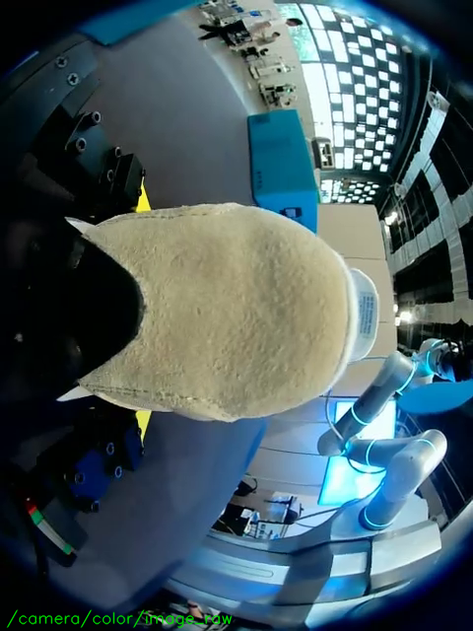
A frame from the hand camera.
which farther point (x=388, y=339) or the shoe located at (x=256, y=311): point (x=388, y=339)
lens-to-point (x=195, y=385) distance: 5.3 cm
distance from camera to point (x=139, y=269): 5.0 cm
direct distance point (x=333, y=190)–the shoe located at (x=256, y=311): 672.4 cm
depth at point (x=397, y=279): 443.4 cm
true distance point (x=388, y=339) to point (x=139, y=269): 252.1 cm
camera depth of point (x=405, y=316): 413.6 cm
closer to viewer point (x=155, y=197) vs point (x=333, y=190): point (x=155, y=197)
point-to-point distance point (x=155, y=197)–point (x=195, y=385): 15.7 cm
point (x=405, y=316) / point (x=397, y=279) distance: 109.0 cm
